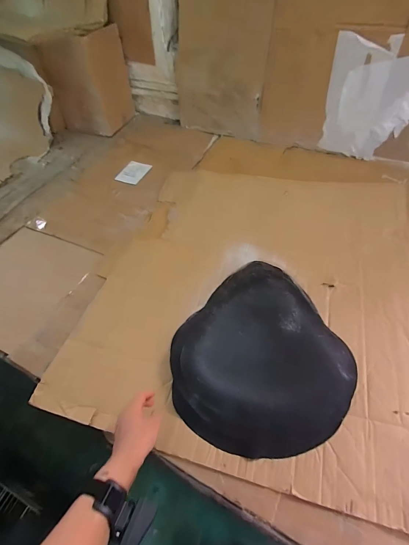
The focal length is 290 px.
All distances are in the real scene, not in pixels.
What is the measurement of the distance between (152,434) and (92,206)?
82.8 cm

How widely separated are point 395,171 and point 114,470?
47.23 inches

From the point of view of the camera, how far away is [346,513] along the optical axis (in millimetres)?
472

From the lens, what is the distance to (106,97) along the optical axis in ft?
4.159

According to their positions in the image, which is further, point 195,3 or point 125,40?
point 125,40

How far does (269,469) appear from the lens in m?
0.520

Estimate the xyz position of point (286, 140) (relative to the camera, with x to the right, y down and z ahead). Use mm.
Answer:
(335, -539, 1186)

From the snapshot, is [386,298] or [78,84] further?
[78,84]

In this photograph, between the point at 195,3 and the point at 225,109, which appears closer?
the point at 195,3

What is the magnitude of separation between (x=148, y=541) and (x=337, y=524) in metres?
0.857

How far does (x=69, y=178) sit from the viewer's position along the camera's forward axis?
1.148 metres

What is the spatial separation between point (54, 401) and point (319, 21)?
50.73 inches

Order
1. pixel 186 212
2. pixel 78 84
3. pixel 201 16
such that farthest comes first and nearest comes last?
1. pixel 78 84
2. pixel 201 16
3. pixel 186 212

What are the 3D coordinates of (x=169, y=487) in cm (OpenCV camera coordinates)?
(-12.9, 79.3, 106.8)

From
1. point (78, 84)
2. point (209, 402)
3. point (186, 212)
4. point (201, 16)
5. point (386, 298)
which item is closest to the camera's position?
point (209, 402)

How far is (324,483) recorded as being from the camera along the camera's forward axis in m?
0.498

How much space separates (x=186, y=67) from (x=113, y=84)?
34.1 centimetres

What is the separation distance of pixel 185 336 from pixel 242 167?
74.6cm

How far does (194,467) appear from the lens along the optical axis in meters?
0.539

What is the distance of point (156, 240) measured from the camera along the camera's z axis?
2.924 feet

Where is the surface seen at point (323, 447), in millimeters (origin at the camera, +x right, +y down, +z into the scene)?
(217, 319, 529)

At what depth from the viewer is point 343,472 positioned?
502mm

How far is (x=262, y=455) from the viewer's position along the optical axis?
532 millimetres
